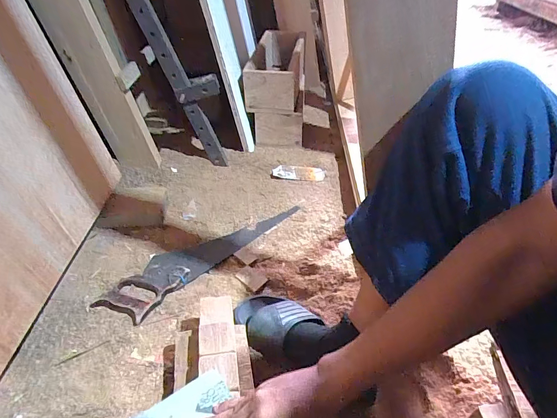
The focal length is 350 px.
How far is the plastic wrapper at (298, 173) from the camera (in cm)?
105.5
